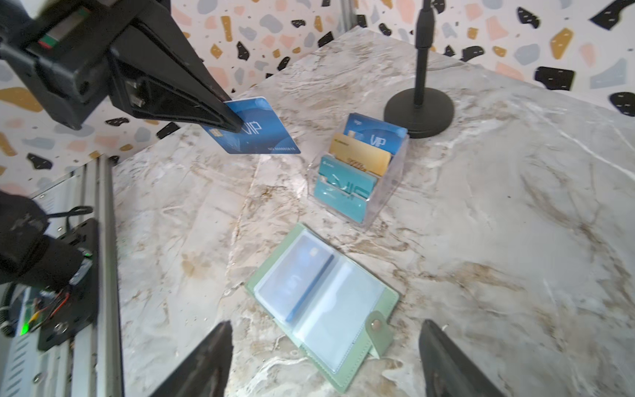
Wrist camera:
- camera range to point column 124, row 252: 40.6 centimeters
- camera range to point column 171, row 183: 47.9 centimeters
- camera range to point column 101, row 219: 45.7 centimeters
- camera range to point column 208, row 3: 54.9 centimeters
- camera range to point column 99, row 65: 13.7 centimeters
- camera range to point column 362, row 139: 34.6 centimeters
